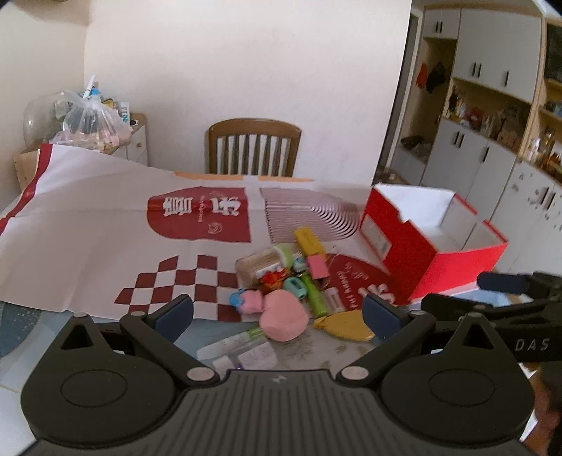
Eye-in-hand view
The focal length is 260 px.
Answer this for the image: pixel (157, 57) closer to the camera than pixel (442, 305)?
[1] No
[2] Yes
[1] No
What's the depth to pixel (213, 149)?
[1] 74.0 cm
[2] 46.7 cm
[3] 117.2 cm
[4] 185.8 cm
[3] 117.2 cm
I'd like the distance from the camera to pixel (105, 71).
[1] 47.5 cm
[2] 88.5 cm
[2] 88.5 cm
Now determine: pixel (314, 168) or pixel (179, 84), which is farther from the camera?
[1] pixel (179, 84)
[2] pixel (314, 168)
[2] pixel (314, 168)
